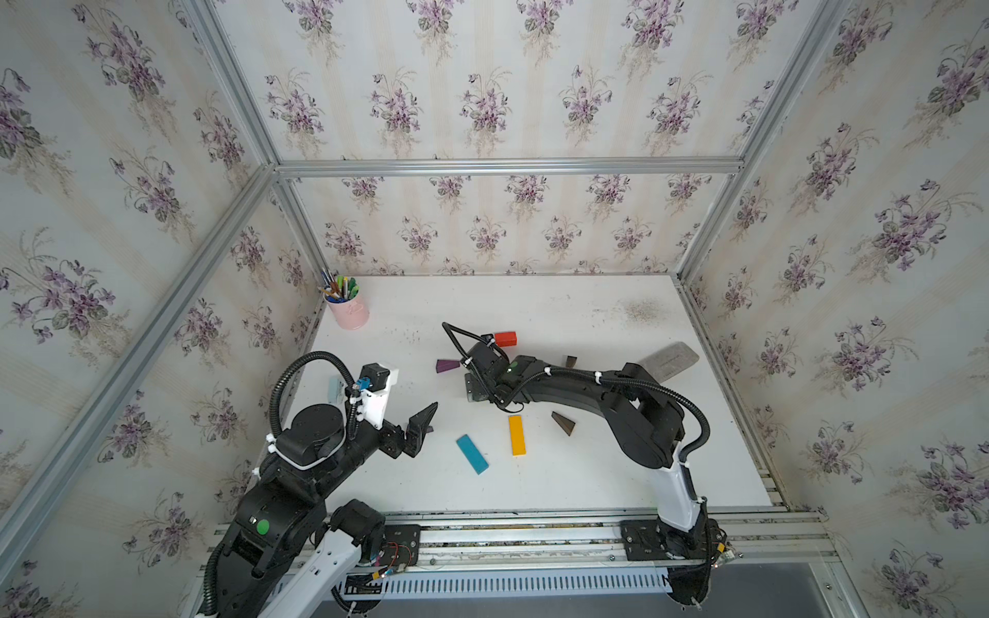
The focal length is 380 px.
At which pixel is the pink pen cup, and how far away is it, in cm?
(354, 314), 102.8 cm
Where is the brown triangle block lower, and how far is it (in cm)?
(567, 425), 88.2 cm
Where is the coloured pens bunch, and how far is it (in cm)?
(336, 289), 104.1 cm
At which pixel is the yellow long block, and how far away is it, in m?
(517, 436), 0.888 m
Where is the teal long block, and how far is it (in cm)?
(464, 442), 87.1 cm
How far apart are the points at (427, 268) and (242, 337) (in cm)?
55.2
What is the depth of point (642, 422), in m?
0.515
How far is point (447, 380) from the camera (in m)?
0.983
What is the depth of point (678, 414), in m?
0.545
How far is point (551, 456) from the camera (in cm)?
86.6
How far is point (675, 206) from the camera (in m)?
1.091
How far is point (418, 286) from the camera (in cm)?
122.7
